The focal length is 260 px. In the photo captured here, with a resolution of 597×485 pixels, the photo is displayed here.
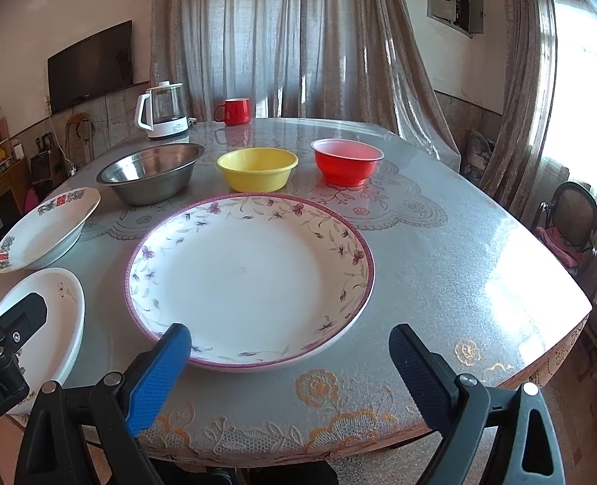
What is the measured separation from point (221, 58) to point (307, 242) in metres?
1.91

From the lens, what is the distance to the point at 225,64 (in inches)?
58.97

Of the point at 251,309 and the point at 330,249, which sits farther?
the point at 330,249

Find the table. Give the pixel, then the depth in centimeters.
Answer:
[441,252], 26.9 centimeters

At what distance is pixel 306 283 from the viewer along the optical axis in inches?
8.42

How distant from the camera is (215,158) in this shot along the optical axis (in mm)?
477

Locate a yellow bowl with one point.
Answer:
[258, 168]

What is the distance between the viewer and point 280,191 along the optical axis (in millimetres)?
364

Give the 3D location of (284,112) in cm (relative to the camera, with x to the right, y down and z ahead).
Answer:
(-10.4, -101.1, 181.2)

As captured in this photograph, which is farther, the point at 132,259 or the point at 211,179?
the point at 211,179

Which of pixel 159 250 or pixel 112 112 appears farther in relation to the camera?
pixel 112 112

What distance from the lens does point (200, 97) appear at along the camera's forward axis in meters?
1.64

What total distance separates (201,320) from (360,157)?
36.3 centimetres

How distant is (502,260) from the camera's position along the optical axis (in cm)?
26.5

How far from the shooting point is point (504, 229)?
334 millimetres

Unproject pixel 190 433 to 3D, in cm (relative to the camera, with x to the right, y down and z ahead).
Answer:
(-6.3, 11.3, 11.1)

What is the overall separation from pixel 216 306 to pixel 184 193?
23.0 cm

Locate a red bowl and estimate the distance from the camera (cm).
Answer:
[347, 160], 34.6 cm

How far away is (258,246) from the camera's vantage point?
9.82 inches

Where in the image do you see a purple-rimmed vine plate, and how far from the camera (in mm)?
(249, 277), 215 mm
